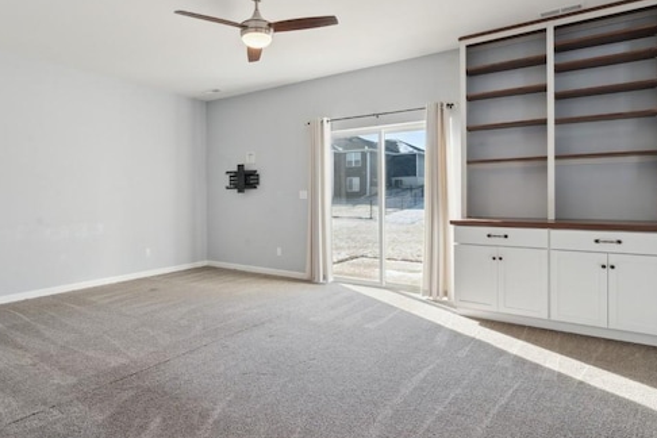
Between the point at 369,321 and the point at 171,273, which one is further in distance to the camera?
the point at 171,273

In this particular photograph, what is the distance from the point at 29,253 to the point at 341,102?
439cm

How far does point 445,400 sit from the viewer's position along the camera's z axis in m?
2.73

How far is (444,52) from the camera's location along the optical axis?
5.08m

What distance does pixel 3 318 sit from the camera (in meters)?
4.21

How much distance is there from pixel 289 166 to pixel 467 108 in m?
2.70

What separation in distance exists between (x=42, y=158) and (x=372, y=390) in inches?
188

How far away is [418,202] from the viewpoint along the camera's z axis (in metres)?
5.47

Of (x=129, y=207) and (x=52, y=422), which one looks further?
(x=129, y=207)

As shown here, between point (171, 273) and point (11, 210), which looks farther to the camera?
point (171, 273)

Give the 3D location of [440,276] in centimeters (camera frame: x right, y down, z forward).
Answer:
(126, 64, 510)

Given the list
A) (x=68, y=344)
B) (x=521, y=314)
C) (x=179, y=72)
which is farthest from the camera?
(x=179, y=72)

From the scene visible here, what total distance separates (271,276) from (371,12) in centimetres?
402

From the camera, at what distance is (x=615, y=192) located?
4.26 meters

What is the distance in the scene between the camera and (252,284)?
19.5ft

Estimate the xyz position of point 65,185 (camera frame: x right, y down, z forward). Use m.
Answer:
(-3.39, -0.43, 5.35)

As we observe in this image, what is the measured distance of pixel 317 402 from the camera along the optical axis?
2.67m

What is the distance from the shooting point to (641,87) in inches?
157

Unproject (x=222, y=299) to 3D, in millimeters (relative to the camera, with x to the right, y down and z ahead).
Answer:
(-1259, 941, 5098)

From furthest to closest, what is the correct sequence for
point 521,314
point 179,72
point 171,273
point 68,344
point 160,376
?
point 171,273
point 179,72
point 521,314
point 68,344
point 160,376

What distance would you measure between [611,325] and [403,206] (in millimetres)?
2492

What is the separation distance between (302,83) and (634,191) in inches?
165

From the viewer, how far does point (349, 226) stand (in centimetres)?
616
